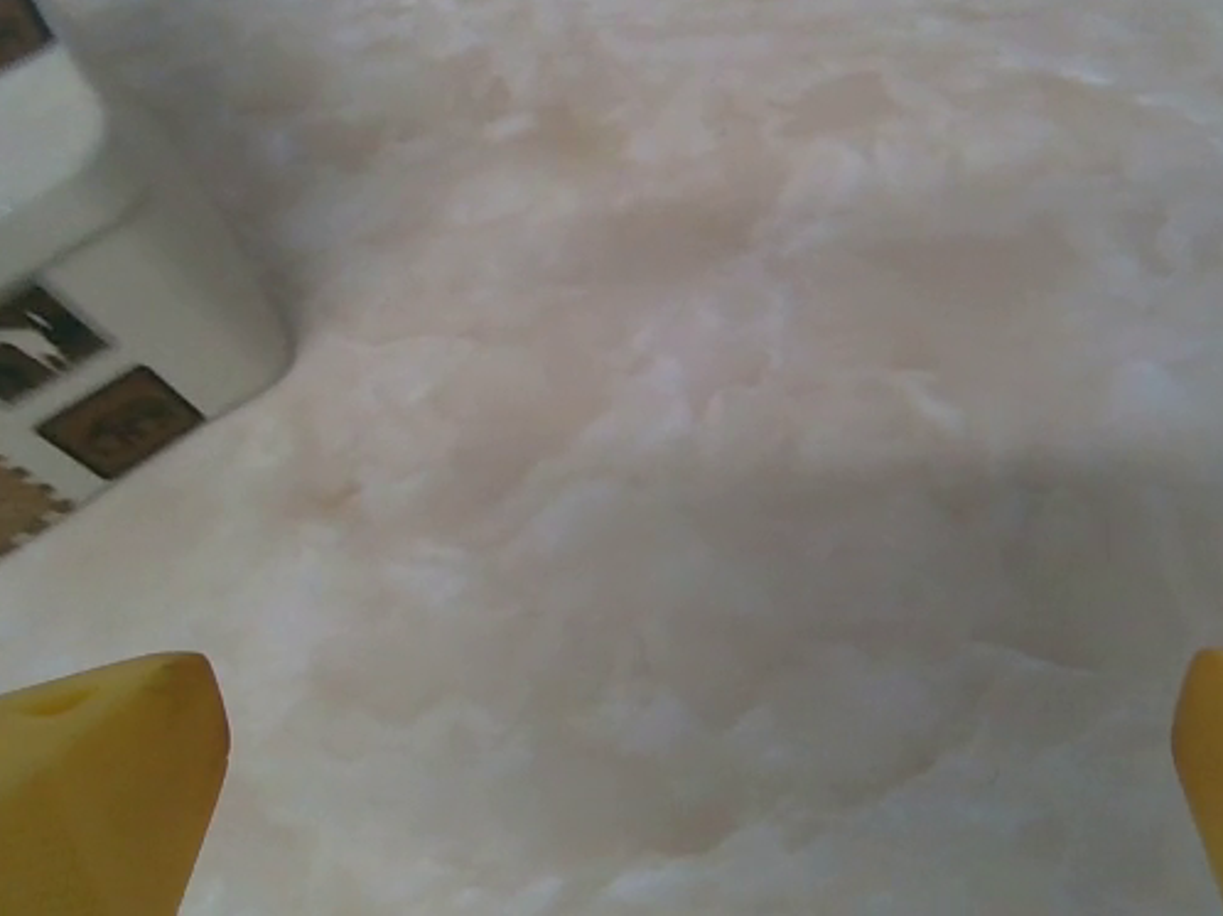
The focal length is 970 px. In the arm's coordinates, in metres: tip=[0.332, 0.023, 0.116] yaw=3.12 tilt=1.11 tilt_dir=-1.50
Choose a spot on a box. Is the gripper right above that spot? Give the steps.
Box: at (92, 320)
Going straight down, the gripper lands at: (795, 875)
Error right in the image: about -0.149 m
Error up in the image: about 0.108 m
Image right, in the arm's axes = (cos(yaw), sin(yaw)) = (cos(3.12), sin(3.12)) = (-1.000, 0.022)
Image up, in the arm's axes = (-sin(yaw), cos(yaw)) = (-0.022, -1.000)
Move = error right * image right + error up * image up = -0.149 * (-1.000, 0.022) + 0.108 * (-0.022, -1.000) = (0.147, -0.111) m
Target = tip + move = (0.332, 0.023) + (0.147, -0.111) = (0.479, -0.088) m
Length of the move = sqrt(0.147^2 + (-0.111)^2) = 0.184 m
Lined up (within 0.02 m)? 0.184 >= 0.02, so no
